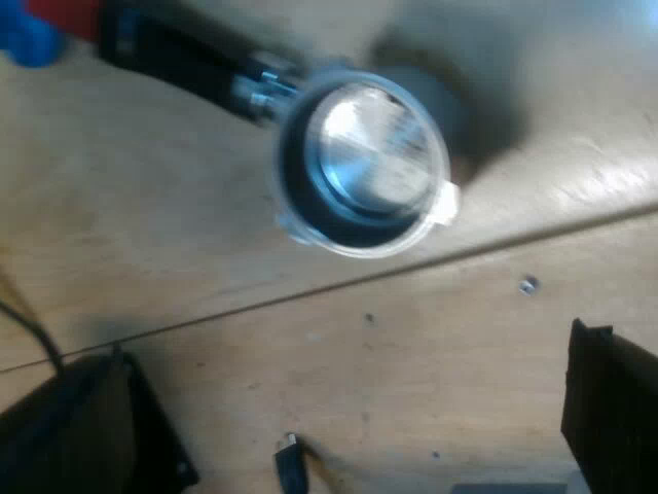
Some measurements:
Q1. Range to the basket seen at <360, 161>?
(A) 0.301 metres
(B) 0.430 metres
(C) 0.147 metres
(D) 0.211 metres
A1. (D)

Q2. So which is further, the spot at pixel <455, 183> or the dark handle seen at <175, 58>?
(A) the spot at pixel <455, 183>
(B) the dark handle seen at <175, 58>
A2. (B)

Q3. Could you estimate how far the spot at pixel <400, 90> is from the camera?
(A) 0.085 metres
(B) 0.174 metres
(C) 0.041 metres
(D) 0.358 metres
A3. (B)

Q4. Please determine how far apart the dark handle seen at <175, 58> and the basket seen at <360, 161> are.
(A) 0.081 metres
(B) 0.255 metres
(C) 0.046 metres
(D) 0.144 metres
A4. (A)

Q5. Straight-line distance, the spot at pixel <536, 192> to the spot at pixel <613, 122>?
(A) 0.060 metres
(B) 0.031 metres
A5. (B)

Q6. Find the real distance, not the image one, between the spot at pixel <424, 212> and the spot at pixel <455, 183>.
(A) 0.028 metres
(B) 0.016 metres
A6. (B)

